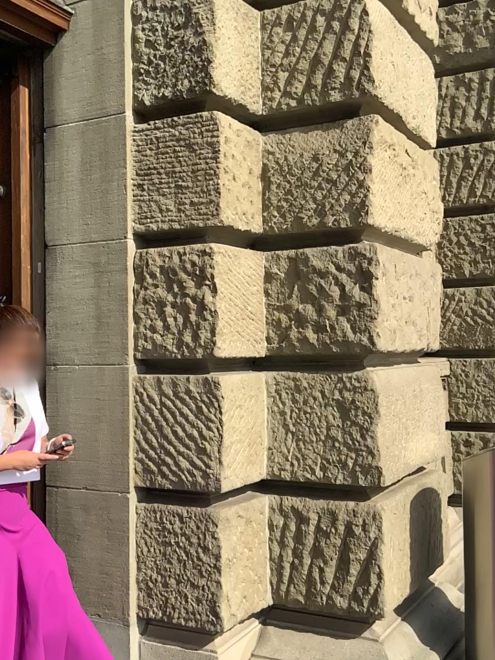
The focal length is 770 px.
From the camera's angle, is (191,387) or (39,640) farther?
(191,387)

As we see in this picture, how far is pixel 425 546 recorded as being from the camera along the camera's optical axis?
3.45 m

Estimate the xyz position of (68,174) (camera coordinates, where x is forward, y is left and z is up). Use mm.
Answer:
(3261, 759, 656)

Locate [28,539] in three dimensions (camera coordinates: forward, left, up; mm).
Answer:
(2758, 775, -742)

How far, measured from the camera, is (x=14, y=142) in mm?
3397

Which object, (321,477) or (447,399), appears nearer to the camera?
(321,477)

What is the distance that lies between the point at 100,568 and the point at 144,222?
55.4 inches

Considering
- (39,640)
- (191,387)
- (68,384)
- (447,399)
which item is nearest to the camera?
(39,640)

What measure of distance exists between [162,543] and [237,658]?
51cm

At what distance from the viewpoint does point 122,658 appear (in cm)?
314

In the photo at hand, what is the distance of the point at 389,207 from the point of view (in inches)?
121

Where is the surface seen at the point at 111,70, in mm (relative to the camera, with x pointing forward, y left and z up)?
(3141, 557, 1063)

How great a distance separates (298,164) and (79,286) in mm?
1045

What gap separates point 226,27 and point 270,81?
281 millimetres

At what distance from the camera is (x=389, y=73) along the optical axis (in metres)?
3.19

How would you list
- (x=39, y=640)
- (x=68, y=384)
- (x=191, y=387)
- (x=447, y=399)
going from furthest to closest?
(x=447, y=399) > (x=68, y=384) > (x=191, y=387) > (x=39, y=640)

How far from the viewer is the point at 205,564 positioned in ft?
9.55

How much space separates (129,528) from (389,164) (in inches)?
70.2

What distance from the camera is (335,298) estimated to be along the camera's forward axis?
3073 mm

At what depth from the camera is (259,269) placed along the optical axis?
3.06 metres

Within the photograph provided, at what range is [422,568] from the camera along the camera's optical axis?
11.2 feet

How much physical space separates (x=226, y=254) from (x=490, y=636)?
1.79m
